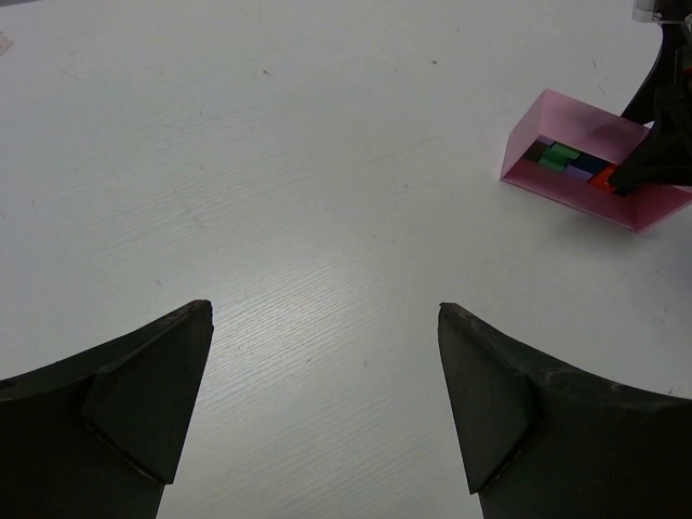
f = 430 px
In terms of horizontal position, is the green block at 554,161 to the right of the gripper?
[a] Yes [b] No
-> a
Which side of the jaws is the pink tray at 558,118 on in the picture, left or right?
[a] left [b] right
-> b
